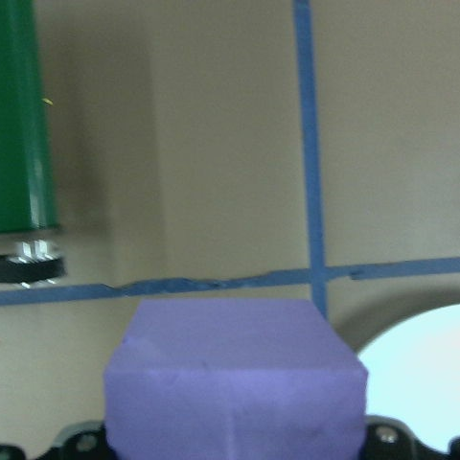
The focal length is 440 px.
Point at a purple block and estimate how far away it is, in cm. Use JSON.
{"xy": [234, 388], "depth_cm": 11.1}
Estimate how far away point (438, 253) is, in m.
0.307
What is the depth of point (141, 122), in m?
0.297
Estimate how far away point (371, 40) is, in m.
0.290
